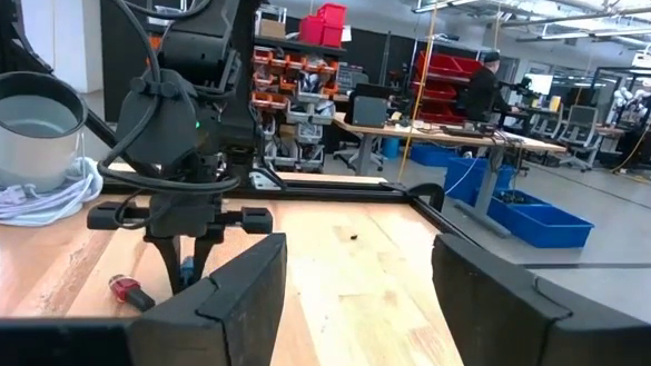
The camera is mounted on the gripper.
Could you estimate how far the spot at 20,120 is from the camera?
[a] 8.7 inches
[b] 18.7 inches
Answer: b
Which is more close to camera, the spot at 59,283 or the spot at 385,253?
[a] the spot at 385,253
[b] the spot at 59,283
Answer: b
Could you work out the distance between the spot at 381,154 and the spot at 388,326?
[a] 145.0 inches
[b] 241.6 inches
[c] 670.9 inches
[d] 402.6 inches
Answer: a
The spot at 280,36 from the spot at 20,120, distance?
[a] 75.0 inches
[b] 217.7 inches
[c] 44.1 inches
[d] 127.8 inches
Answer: a
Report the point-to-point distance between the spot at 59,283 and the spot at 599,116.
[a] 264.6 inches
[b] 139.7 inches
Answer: a
